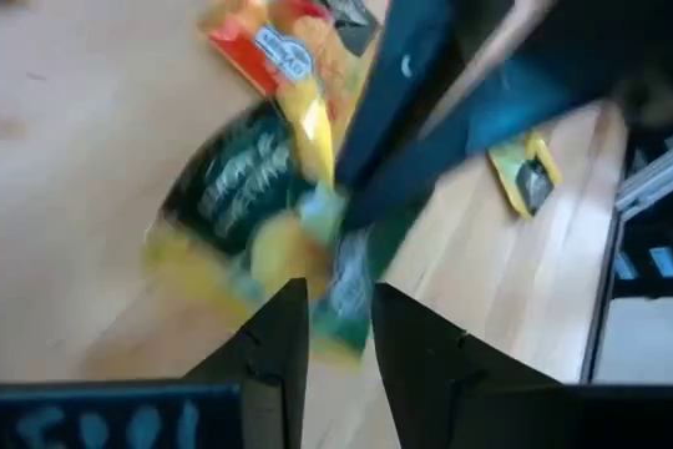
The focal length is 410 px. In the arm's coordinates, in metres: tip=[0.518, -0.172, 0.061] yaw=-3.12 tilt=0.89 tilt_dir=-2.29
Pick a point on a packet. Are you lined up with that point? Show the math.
Packet: pixel (340, 293)
Going straight down, the gripper lands at: (346, 298)
Gap right in the picture ≈ -0.001 m
Gap up in the picture ≈ 0.001 m
Picture right, in the arm's axes = (cos(yaw), sin(yaw)) = (cos(-3.12), sin(-3.12)) = (-1.000, -0.022)
Picture up, in the arm's axes = (-sin(yaw), cos(yaw)) = (0.022, -1.000)
Move = gap right × picture right + gap up × picture up = -0.001 × (-1.000, -0.022) + 0.001 × (0.022, -1.000) = (0.001, -0.001) m
Goal = tip + move = (0.518, -0.172) + (0.001, -0.001) = (0.519, -0.173) m
Length of the move = √(0.001² + (-0.001)²) = 0.001 m
Lined up (within 0.02 m)? 0.001 < 0.02, so yes
